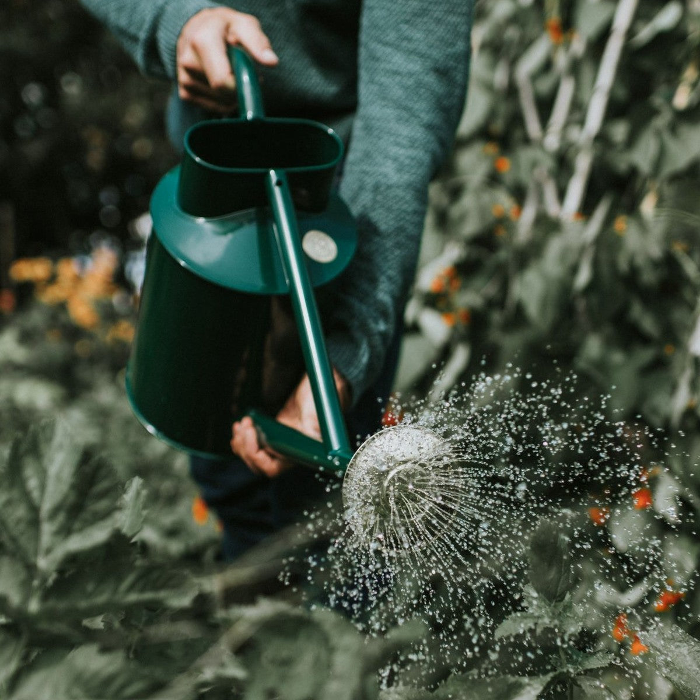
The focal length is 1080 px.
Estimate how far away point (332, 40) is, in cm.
134.3
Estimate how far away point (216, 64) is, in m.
1.165
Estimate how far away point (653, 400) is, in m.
1.587
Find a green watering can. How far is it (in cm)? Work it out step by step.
Position in the image: (252, 310)
Endpoints: (231, 51), (367, 541)
Size in pixels = √((367 − 231)² + (541 − 51)²) = 509 px
Physical size ≈ 52.1 cm
Distance = focal length × physical size ÷ size in pixels = 1080 × 52.1 ÷ 509 = 110.5 cm
